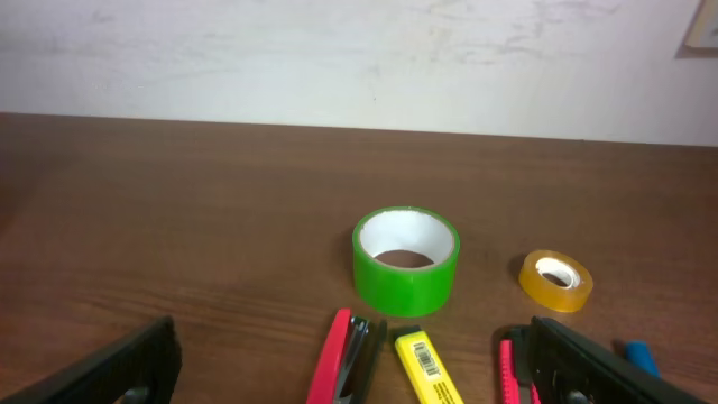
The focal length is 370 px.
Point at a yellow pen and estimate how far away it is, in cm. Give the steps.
Position in the image: (432, 383)
Edge pixels: (409, 377), (440, 361)
Apparent span = √((440 - 409)² + (377 - 361)²) = 35 px
Physical span ≈ 2.4 cm
Distance = focal length · physical span / apparent span = 370 · 2.4 / 35 = 25.4 cm
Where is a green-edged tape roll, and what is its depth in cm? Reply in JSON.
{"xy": [407, 292], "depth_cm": 28.0}
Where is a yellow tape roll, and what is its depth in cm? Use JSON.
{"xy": [552, 265], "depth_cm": 32.4}
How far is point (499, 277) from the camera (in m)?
0.33
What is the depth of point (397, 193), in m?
0.45
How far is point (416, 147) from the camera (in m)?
0.56
